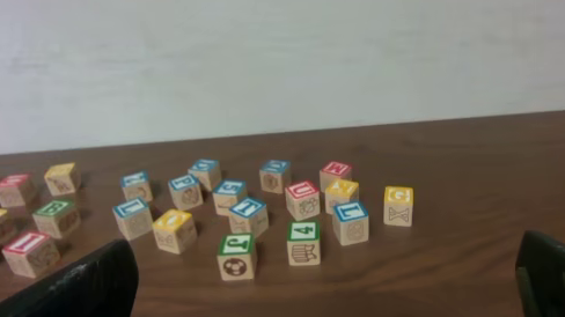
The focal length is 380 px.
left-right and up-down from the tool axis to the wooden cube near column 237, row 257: left: 74 millimetres, down: 170 millimetres
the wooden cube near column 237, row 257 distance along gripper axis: 190 millimetres
